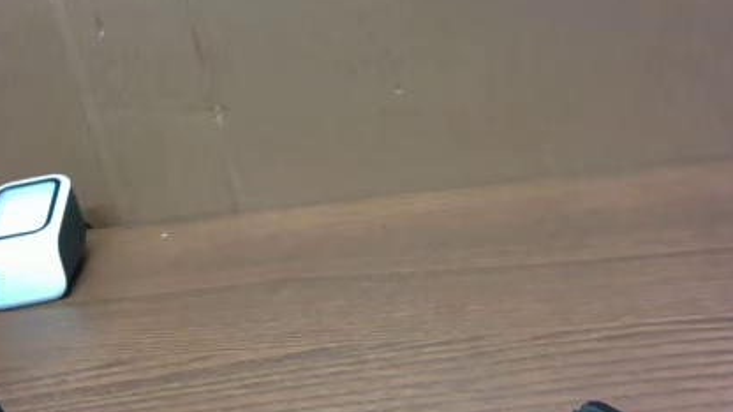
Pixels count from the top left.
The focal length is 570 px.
the depth at the spot at (x=619, y=147)? (in inches) Just the number. -> 24.3
At what distance from the camera does the spot at (x=125, y=340) appear? (in inches) Just the number. -> 17.3
Give me the direct distance from the spot at (x=688, y=310) to the spot at (x=125, y=340). (in inches) Just the number. -> 16.1
